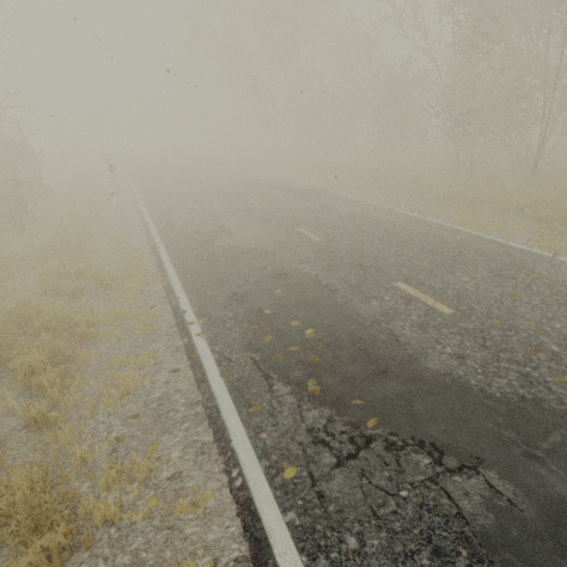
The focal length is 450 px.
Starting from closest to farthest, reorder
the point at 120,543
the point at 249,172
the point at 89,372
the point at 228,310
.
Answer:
the point at 120,543 → the point at 89,372 → the point at 228,310 → the point at 249,172

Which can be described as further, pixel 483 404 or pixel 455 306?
pixel 455 306

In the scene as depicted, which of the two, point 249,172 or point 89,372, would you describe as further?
point 249,172

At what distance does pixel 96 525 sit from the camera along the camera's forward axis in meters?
4.07

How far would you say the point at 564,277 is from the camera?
25.6 ft

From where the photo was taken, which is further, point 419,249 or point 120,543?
point 419,249

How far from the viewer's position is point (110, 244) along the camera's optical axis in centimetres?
1394

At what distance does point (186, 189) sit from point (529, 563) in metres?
20.4

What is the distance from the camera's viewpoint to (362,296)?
7707mm

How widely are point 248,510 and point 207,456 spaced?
95cm

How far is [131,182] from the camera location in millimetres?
26589

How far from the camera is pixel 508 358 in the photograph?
5445 millimetres

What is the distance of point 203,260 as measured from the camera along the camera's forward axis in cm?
1072

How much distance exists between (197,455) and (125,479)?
0.73 m

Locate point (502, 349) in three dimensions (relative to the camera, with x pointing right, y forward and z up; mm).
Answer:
(2822, 5636, -861)

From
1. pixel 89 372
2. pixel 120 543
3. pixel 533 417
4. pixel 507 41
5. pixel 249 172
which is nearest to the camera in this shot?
pixel 120 543

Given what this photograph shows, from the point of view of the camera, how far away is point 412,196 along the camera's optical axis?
16.8 metres

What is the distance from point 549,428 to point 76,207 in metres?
19.6

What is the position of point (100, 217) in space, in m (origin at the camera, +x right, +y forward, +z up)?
(-7.04, 17.84, 2.50)

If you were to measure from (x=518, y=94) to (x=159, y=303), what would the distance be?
17.5 m

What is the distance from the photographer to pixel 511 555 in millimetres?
3112

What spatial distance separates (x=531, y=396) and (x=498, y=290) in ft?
10.0
